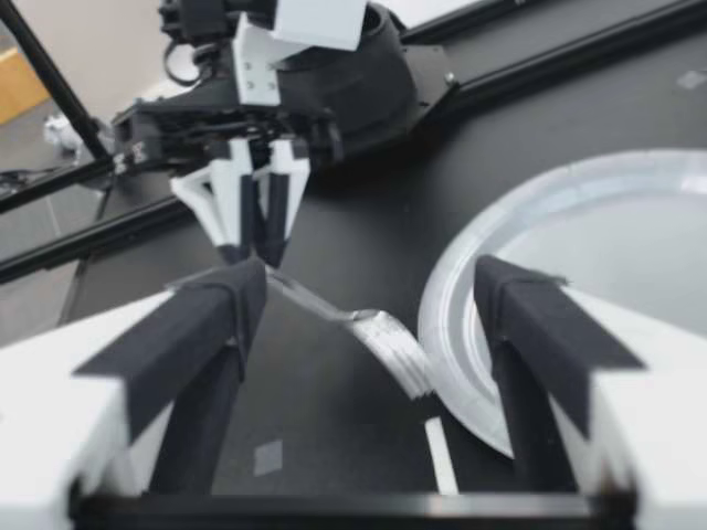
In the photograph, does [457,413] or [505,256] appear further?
[505,256]

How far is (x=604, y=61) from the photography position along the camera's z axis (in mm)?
634

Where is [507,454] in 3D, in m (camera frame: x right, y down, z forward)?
(0.084, 0.095, 0.375)

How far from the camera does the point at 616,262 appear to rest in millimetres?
452

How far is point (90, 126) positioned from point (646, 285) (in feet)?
2.174

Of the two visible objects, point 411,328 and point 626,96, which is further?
point 626,96

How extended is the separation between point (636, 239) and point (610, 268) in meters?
0.031

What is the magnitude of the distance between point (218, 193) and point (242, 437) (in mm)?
168

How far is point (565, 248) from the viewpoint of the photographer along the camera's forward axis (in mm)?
478

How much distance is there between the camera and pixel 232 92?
0.399 metres

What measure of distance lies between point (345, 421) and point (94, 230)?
41.5cm

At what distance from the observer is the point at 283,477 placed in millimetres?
425

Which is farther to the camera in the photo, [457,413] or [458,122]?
[458,122]

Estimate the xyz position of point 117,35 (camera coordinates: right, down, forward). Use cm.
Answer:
(-27.3, -28.3, 82.9)

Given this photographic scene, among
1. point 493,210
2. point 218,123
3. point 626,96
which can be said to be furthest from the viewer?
point 626,96

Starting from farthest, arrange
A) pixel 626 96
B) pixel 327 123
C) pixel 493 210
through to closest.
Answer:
pixel 626 96 > pixel 493 210 > pixel 327 123

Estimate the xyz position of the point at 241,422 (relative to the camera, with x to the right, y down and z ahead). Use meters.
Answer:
(-0.072, 0.099, 0.472)

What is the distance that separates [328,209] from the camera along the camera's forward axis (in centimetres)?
62.2

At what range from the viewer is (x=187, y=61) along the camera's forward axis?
885mm

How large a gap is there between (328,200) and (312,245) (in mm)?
61

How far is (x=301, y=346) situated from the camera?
0.505 metres

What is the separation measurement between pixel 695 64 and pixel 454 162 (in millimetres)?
212

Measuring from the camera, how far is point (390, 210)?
586 mm
